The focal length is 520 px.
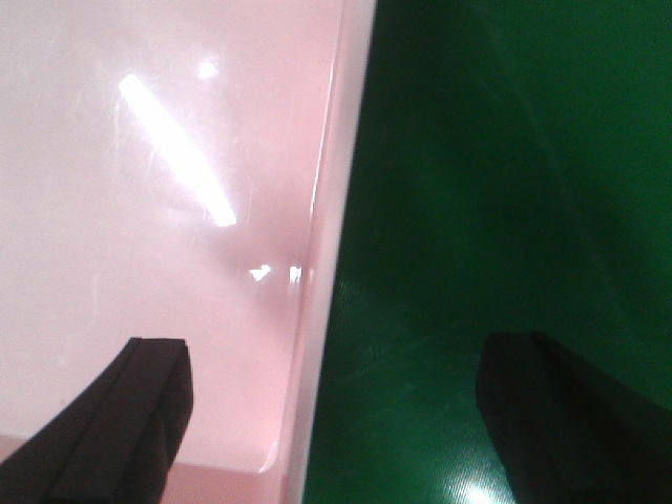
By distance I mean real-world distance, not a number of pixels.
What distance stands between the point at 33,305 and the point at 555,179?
0.21 metres

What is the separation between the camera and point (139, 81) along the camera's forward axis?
0.646 feet

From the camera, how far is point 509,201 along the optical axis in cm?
19.9

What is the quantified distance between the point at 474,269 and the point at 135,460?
0.500 ft

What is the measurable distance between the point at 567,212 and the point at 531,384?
0.399 feet

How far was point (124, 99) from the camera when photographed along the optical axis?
0.20 m

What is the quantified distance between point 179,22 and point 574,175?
0.523ft

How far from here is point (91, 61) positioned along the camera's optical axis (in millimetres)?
199

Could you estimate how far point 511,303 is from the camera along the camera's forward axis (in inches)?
8.10

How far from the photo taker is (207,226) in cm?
20.2

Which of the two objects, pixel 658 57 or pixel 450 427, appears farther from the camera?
pixel 450 427

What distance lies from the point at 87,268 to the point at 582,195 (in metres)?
0.19

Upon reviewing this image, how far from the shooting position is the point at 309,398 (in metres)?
0.20

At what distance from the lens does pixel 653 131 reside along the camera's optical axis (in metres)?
0.19

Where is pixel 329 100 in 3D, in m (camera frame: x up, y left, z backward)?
(0.051, 0.002, -0.194)

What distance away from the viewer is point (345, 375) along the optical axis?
0.707 feet

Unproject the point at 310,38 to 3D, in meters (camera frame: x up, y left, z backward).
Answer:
(0.073, 0.009, -0.191)

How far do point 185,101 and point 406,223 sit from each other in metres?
0.10

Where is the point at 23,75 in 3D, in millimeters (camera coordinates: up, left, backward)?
(62, 119, -200)
